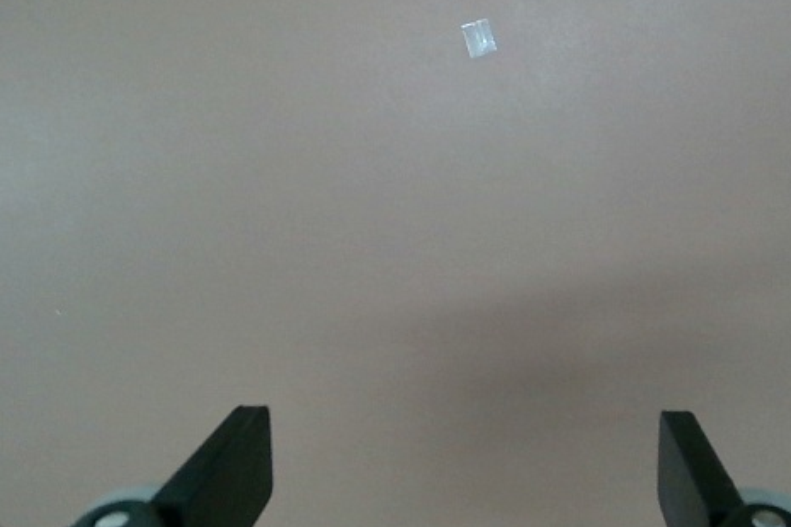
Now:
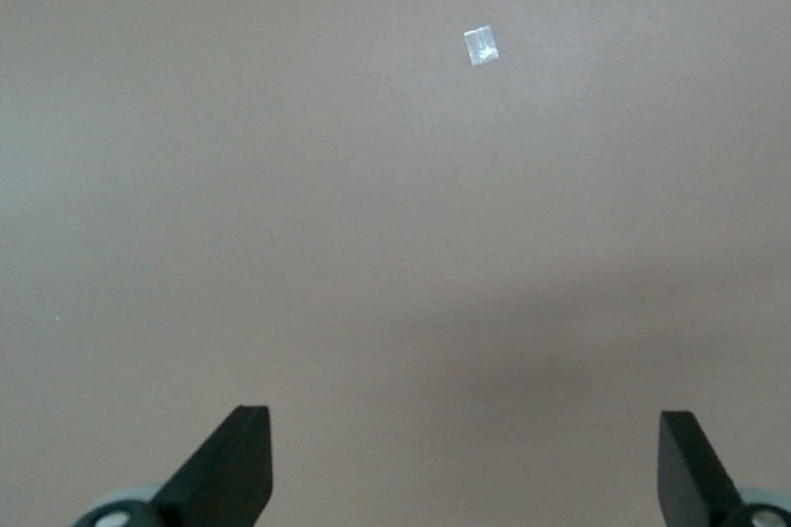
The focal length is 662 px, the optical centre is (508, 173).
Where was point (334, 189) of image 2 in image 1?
[332, 182]
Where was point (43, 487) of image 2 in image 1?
[44, 480]
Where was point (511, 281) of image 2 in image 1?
[509, 273]
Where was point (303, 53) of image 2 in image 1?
[301, 46]
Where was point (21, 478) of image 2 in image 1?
[22, 472]
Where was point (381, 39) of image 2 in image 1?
[379, 32]
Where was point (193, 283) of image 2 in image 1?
[192, 276]
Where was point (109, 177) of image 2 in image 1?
[109, 171]
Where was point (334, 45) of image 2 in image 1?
[332, 38]
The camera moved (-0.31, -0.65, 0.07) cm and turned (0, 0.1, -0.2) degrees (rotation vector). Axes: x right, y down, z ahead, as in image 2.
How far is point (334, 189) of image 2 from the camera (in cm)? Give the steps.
Same point in image 1: (332, 182)
Lens distortion: small
Corrected for the turn = (332, 182) rotated by (0, -0.1, 0.2) degrees = (331, 181)
Parallax in y = 181 − 189 = -8 px, too small to triangulate
Estimated depth ≈ 58.1 cm
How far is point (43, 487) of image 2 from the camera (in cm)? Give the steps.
Same point in image 1: (44, 480)
Lens distortion: small
Corrected for the turn = (44, 480) rotated by (0, -0.1, 0.2) degrees = (41, 479)
Parallax in y = 479 − 487 = -8 px, too small to triangulate
Estimated depth ≈ 62.2 cm
